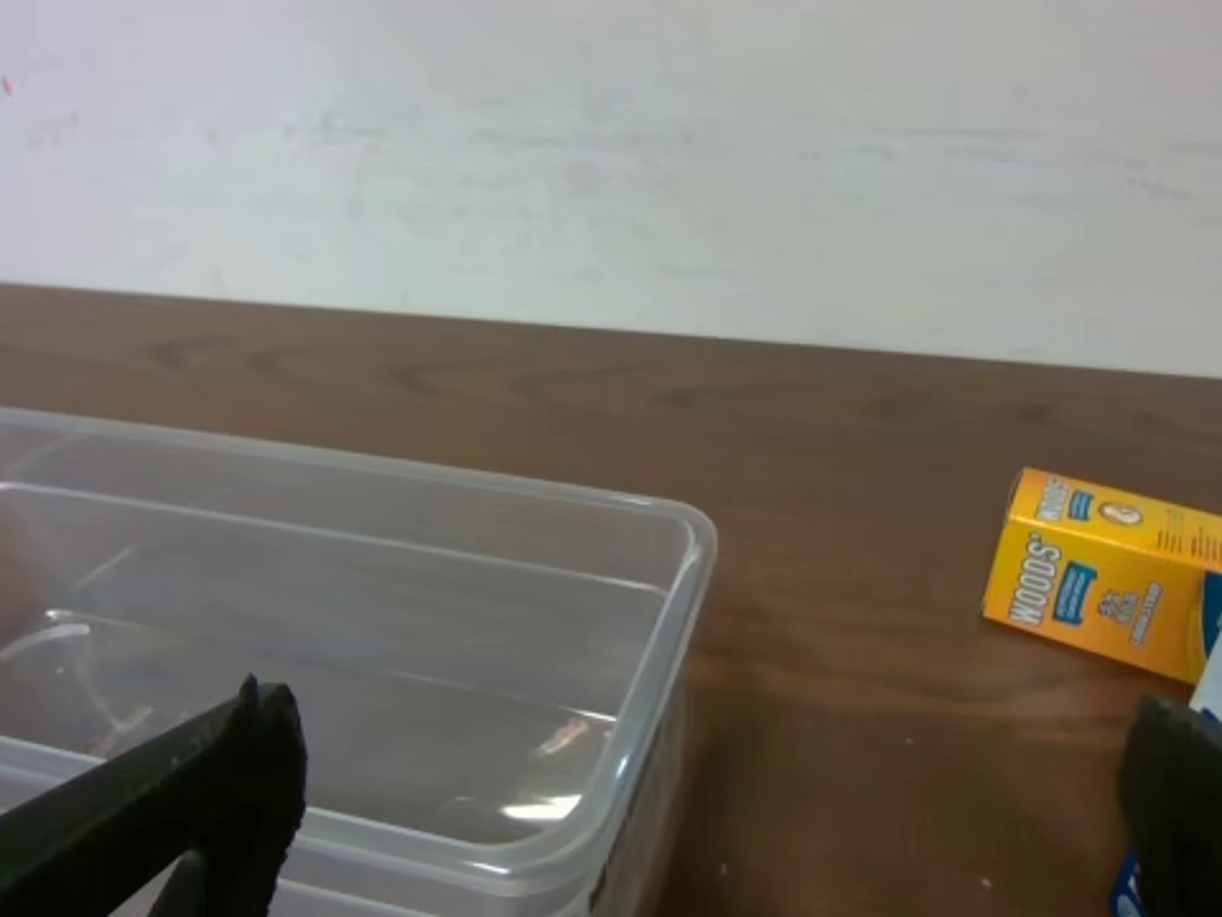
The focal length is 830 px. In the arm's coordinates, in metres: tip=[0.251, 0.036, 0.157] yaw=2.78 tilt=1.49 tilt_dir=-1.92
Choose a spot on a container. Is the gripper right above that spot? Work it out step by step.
Container: pixel (143, 561)
Spot straight below the gripper: below the picture
Gap right in the picture ≈ -0.232 m
Gap up in the picture ≈ 0.196 m
Picture right, in the arm's axes = (cos(yaw), sin(yaw)) = (cos(2.78), sin(2.78)) = (-0.935, 0.354)
Picture up, in the arm's axes = (-sin(yaw), cos(yaw)) = (-0.354, -0.935)
Move = gap right · picture right + gap up · picture up = -0.232 · (-0.935, 0.354) + 0.196 · (-0.354, -0.935) = (0.148, -0.265) m
Goal = tip + move = (0.251, 0.036) + (0.148, -0.265) = (0.399, -0.229) m
Distance to move = √(0.148² + (-0.265)²) = 0.304 m
Lined up (within 0.02 m)? 0.304 ≥ 0.02, so no
